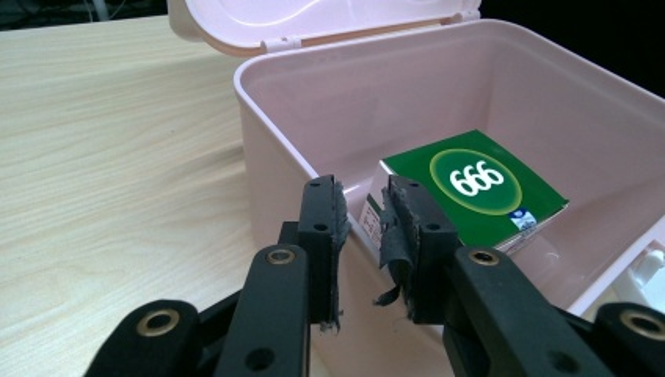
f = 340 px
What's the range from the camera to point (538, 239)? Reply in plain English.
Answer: The distance between the lens and point (538, 239) is 26.9 cm.
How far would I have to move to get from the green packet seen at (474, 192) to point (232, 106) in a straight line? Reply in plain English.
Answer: The actual distance between the green packet seen at (474, 192) and point (232, 106) is close to 25.4 cm.
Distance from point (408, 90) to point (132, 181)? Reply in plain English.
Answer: The straight-line distance between point (132, 181) and point (408, 90) is 22.1 cm.
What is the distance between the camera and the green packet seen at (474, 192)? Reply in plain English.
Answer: From the lens, the green packet seen at (474, 192) is about 18.9 cm away.
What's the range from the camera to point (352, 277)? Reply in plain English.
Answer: In this image, the depth of point (352, 277) is roughly 10.2 cm.
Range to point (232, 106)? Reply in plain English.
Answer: Relative to the camera, point (232, 106) sits at a depth of 34.6 cm.
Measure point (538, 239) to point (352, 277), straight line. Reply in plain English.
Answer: In the real scene, point (538, 239) and point (352, 277) are separated by 23.0 cm, point to point.
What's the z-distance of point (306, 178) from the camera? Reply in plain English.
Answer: The depth at point (306, 178) is 10.4 cm.
